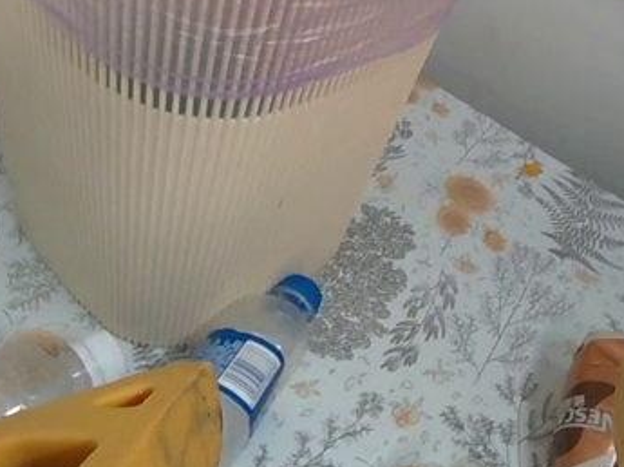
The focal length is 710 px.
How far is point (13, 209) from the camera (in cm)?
48.5
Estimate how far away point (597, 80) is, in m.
0.813
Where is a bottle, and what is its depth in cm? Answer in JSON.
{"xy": [255, 344], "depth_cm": 39.7}
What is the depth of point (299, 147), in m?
0.368
